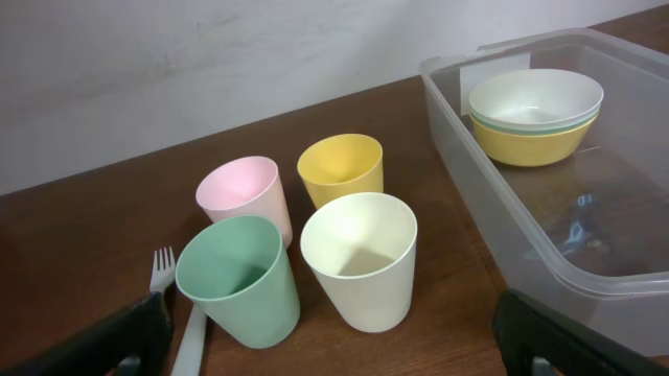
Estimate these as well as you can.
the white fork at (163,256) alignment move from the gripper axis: 7.5 inches left / 6.3 inches down
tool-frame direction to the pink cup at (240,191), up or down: down
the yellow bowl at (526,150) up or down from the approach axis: down
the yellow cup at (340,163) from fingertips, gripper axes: 0.1 inches right / 2.1 inches down / 9.5 inches forward
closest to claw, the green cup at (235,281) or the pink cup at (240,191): the green cup
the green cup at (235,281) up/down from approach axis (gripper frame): 5.0 inches down
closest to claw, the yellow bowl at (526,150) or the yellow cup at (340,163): the yellow cup
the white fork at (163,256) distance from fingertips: 13.4 inches
